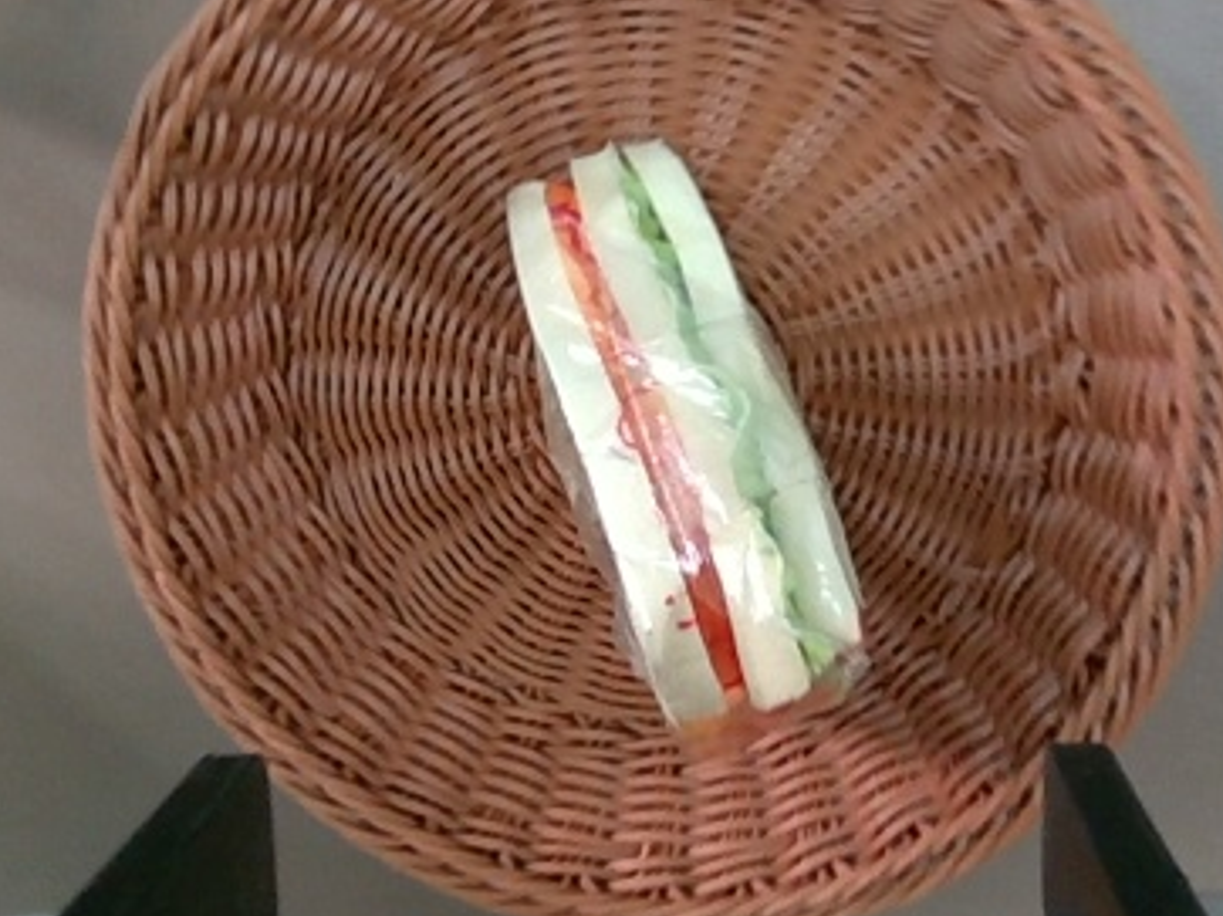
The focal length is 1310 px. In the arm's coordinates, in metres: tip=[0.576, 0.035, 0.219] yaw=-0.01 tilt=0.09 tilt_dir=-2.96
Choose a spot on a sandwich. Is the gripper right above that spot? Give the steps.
Sandwich: at (704, 485)
Where the gripper would land: (738, 418)
Error right in the image: about -0.007 m
Error up in the image: about -0.012 m
Image right, in the arm's axes = (cos(yaw), sin(yaw)) = (cos(-0.01), sin(-0.01)) = (1.000, -0.010)
Image up, in the arm's axes = (-sin(yaw), cos(yaw)) = (0.010, 1.000)
Move = error right * image right + error up * image up = -0.007 * (1.000, -0.010) + (-0.012) * (0.010, 1.000) = (-0.007, -0.012) m
New position = tip + move = (0.576, 0.035) + (-0.007, -0.012) = (0.569, 0.023) m
Distance to move = sqrt((-0.007)^2 + (-0.012)^2) = 0.014 m
Lined up (within 0.02 m)? 0.014 < 0.02, so yes
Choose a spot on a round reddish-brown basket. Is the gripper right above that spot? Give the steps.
Round reddish-brown basket: at (944, 167)
Where the gripper would land: (738, 418)
Error right in the image: about 0.050 m
Error up in the image: about 0.047 m
Image right, in the arm's axes = (cos(yaw), sin(yaw)) = (cos(-0.01), sin(-0.01)) = (1.000, -0.010)
Image up, in the arm's axes = (-sin(yaw), cos(yaw)) = (0.010, 1.000)
Move = error right * image right + error up * image up = 0.050 * (1.000, -0.010) + 0.047 * (0.010, 1.000) = (0.050, 0.046) m
New position = tip + move = (0.576, 0.035) + (0.050, 0.046) = (0.626, 0.081) m
Distance to move = sqrt(0.050^2 + 0.046^2) = 0.068 m
Lined up (within 0.02 m)? 0.068 >= 0.02, so no
